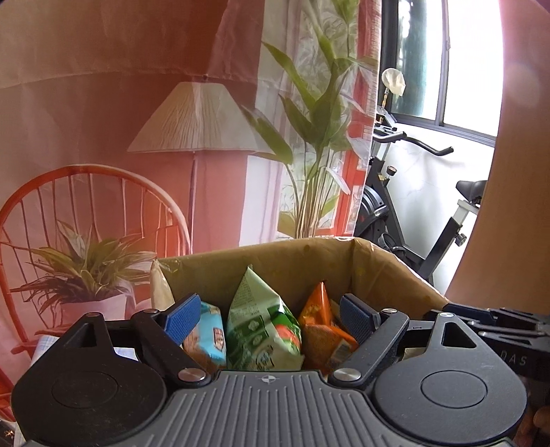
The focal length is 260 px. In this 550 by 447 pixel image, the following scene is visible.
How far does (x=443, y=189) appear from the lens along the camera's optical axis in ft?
3.917

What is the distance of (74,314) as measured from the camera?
381mm

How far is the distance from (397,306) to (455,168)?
1171 mm

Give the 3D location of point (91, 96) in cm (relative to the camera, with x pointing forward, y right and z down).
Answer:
(28.8, -27.3, -19.5)

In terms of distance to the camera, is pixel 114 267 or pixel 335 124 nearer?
pixel 114 267

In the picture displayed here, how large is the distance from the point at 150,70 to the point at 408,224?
1.529 metres

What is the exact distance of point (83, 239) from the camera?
1.178ft

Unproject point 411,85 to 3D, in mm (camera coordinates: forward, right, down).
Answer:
(1512, 976, -998)

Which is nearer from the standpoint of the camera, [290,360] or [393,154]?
[290,360]

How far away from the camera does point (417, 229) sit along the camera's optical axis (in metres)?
1.379

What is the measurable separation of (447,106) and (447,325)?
1739 millimetres

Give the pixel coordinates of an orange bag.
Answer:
[323,328]

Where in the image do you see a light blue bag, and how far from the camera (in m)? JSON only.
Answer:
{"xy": [211, 335], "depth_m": 0.246}

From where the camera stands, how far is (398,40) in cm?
149.3

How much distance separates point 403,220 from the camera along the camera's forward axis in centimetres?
149.1

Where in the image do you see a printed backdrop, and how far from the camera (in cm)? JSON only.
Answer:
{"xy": [133, 102], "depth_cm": 33.4}

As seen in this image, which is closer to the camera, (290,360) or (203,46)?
(290,360)

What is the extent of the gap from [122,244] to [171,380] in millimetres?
428

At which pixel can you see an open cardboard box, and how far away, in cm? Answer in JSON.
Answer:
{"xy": [292, 257], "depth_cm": 35.3}

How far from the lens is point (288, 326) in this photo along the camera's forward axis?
269 mm

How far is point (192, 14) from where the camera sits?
319 millimetres
